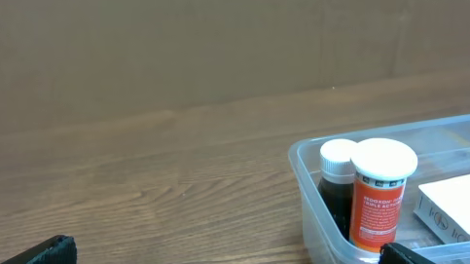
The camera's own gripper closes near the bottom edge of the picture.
Is the target, the white cap at [336, 150], left or right of where the fingers are?
Right

What distance along the pointing axis separates the jaws from the container at [468, 144]?
7.2 inches

How far must the arm move sideways so the gripper is aligned with the container at [468, 144]?
Right by 8.7 inches

What advance is still needed to bring the fingertips level with the white cap at [336, 150]?
5.1 inches

